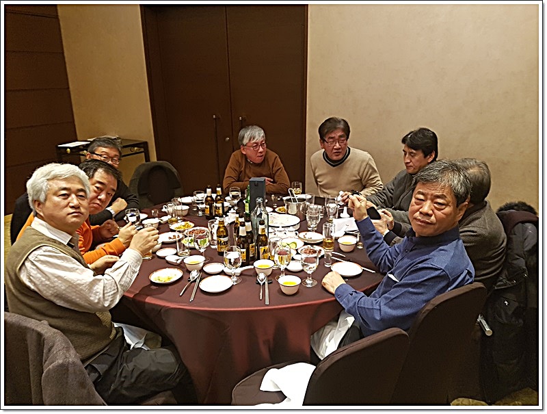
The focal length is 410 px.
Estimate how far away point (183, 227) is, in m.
2.284
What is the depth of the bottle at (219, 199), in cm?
269.2
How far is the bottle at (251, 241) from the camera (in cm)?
190.2
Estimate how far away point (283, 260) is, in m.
1.810
